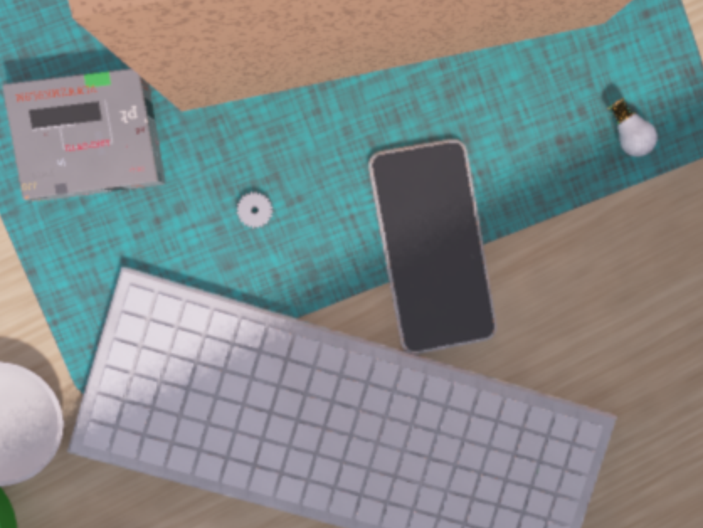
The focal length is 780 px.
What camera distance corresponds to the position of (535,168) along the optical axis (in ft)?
1.81

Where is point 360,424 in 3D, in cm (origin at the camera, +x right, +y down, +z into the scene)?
(0.7, 11.1, 53.7)

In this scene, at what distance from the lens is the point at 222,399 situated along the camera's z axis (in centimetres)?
53.8

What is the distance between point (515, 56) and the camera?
21.63 inches

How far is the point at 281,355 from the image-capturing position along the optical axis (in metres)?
0.54

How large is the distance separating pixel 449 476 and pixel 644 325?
0.18 metres

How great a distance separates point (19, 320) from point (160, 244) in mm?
108

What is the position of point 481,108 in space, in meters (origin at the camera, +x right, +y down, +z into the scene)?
(0.092, -0.109, 0.550)

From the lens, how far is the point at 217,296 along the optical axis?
1.765 ft

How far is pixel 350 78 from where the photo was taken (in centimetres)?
54.8

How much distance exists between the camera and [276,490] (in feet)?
1.77

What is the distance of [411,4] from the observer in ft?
1.33

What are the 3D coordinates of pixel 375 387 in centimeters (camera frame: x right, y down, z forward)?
(1.7, 8.5, 53.8)

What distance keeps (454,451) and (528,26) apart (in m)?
0.29

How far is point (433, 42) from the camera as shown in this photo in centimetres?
50.0
